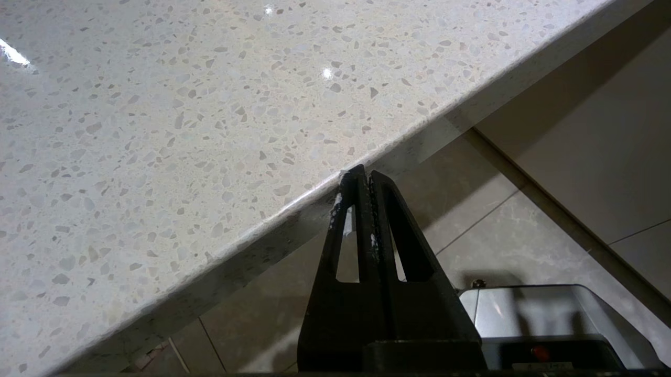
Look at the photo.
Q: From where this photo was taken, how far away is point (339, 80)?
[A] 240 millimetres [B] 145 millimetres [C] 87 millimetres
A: B
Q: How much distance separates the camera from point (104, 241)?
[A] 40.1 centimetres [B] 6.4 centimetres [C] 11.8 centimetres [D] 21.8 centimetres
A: C
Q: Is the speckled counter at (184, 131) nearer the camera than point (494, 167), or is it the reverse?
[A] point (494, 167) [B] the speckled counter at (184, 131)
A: B
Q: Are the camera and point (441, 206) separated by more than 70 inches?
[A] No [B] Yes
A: A
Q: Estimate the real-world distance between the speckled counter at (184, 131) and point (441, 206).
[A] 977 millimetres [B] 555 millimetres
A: A
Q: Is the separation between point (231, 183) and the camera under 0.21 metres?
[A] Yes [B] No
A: A
